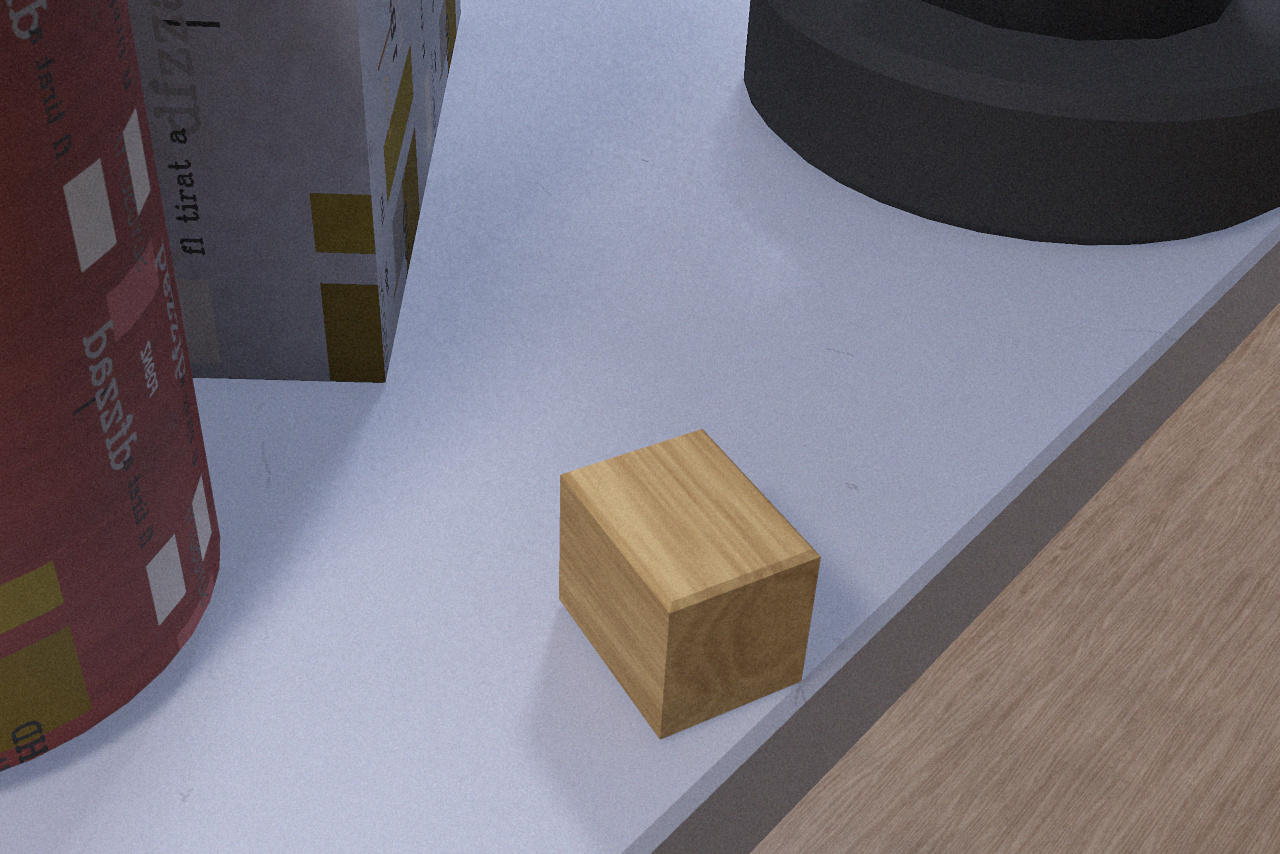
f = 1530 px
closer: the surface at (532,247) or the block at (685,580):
the block at (685,580)
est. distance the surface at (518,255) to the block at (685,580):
5 inches
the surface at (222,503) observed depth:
10 inches
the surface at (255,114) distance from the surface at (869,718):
5 inches
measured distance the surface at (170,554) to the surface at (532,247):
5 inches
